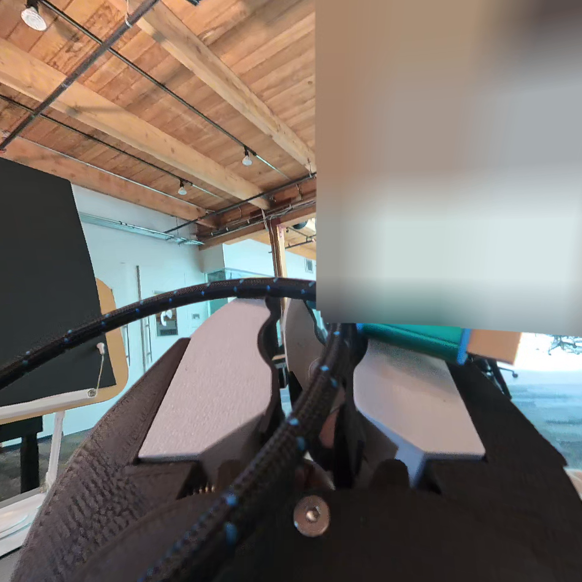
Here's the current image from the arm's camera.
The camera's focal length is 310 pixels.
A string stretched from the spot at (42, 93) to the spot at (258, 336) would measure 3837 mm.
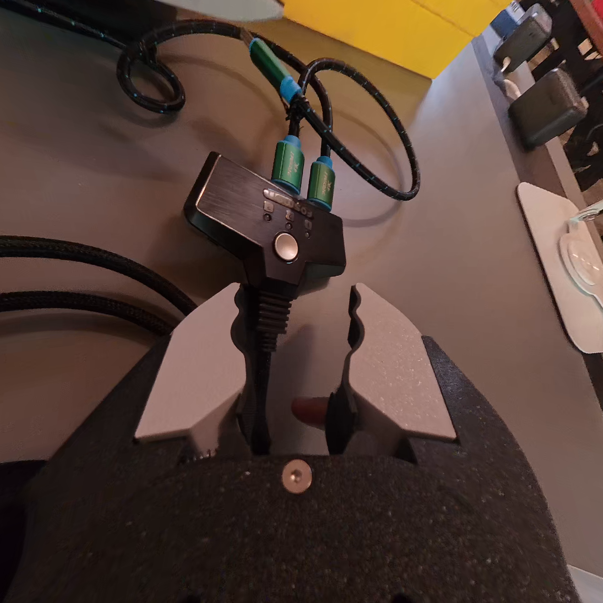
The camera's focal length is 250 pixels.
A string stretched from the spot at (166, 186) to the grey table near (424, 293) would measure 203 mm.
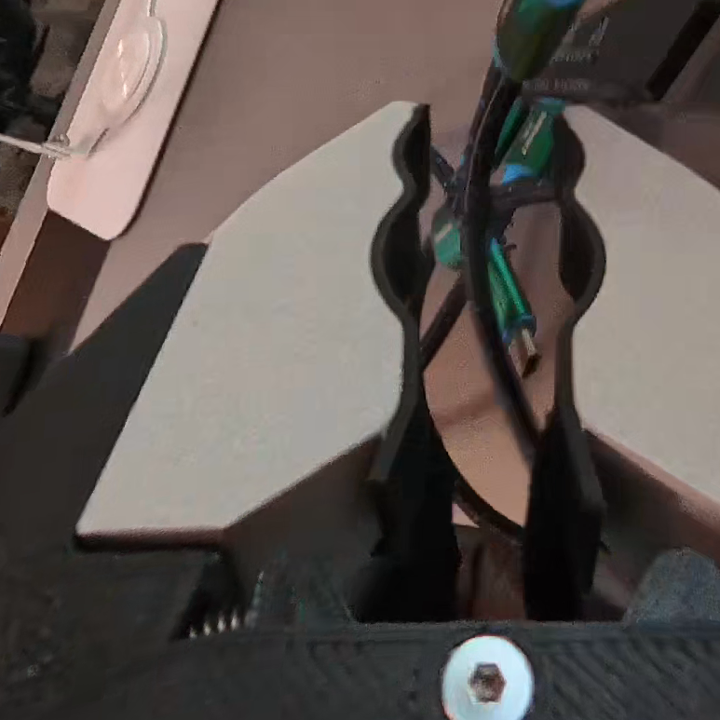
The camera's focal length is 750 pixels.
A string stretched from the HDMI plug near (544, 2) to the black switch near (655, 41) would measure 117 mm.
